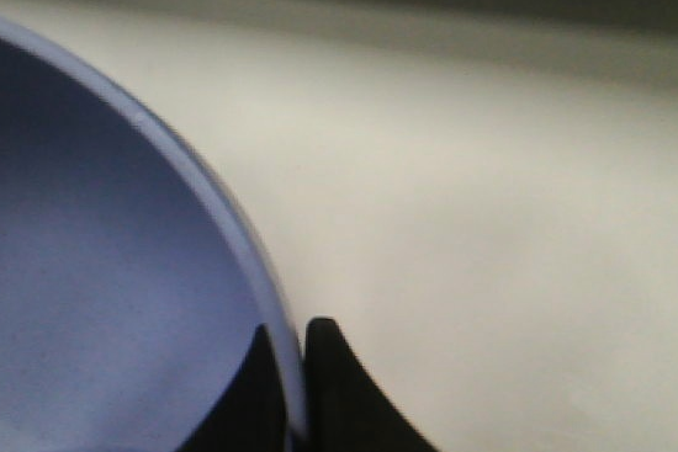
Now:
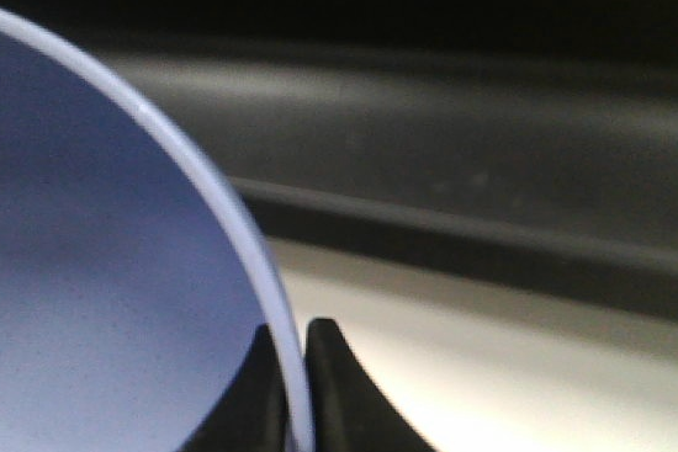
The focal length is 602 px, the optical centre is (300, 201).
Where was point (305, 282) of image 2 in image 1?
[354, 12]
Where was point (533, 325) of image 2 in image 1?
[638, 32]
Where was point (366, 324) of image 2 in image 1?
[429, 54]
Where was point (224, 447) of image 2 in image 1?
on the gripper
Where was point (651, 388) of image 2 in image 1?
out of view
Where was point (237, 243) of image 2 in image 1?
moved
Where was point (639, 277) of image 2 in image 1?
out of view
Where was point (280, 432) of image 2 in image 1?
on the gripper
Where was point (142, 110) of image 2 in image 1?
moved
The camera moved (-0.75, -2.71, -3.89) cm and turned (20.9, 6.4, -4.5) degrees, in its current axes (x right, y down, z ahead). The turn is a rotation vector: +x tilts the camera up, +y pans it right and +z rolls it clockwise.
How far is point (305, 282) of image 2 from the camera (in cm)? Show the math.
Same point in image 1: (354, 12)
Lens distortion: small
Corrected for the turn = (354, 12) rotated by (-20.9, -6.4, 4.5) degrees = (291, 240)
Disparity in y = 240 − 282 = -42 px
Pixels from centre = 240 − 201 = 39 px
Depth = (focal length × move down − pixels from centre × move ahead) ÷ disparity = (602 × (-2.71) − 39 × (-3.89)) ÷ (-42) = (-1631.42 − (-151.71)) ÷ (-42) = -1479.71 ÷ (-42) = 35.2 cm
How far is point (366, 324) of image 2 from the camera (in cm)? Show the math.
Same point in image 1: (429, 54)
Lens distortion: small
Corrected for the turn = (429, 54) rotated by (-20.9, -6.4, 4.5) degrees = (360, 285)
Disparity in y = 285 − 324 = -39 px
Pixels from centre = 285 − 201 = 84 px
Depth = (focal length × move down − pixels from centre × move ahead) ÷ disparity = (602 × (-2.71) − 84 × (-3.89)) ÷ (-39) = (-1631.42 − (-326.76)) ÷ (-39) = -1304.66 ÷ (-39) = 33.5 cm
